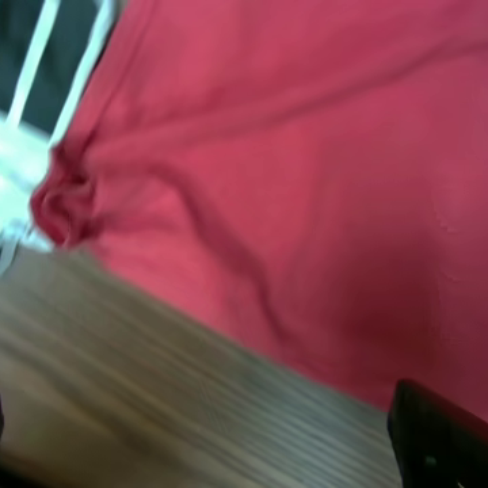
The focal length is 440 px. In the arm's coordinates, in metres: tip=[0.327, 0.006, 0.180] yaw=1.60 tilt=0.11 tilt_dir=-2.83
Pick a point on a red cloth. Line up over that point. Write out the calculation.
Red cloth: pixel (340, 168)
Where the gripper would land: (206, 193)
Gap right in the image ≈ 0.082 m
Gap up in the image ≈ 0.017 m
Image right, in the arm's axes = (cos(yaw), sin(yaw)) = (cos(1.60), sin(1.60)) = (-0.029, 1.000)
Image up, in the arm's axes = (-sin(yaw), cos(yaw)) = (-1.000, -0.029)
Move = gap right × image right + gap up × image up = 0.082 × (-0.029, 1.000) + 0.017 × (-1.000, -0.029) = (-0.019, 0.082) m
New position = tip + move = (0.327, 0.006) + (-0.019, 0.082) = (0.308, 0.088) m
Distance to move = √((-0.019)² + 0.082²) = 0.084 m
Lined up already (within 0.02 m)? 0.084 ≥ 0.02, so no
